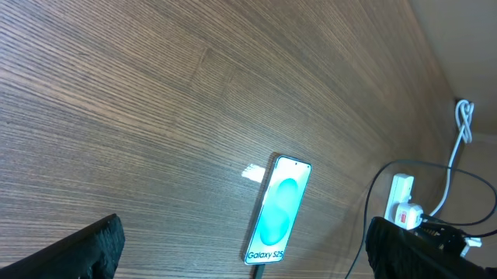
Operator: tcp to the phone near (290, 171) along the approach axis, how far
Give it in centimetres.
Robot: 20.9 centimetres
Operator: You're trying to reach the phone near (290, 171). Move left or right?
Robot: right
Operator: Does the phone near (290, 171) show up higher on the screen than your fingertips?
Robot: yes
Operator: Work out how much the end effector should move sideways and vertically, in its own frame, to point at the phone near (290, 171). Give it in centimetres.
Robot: right by 5.5 centimetres / down by 11.1 centimetres
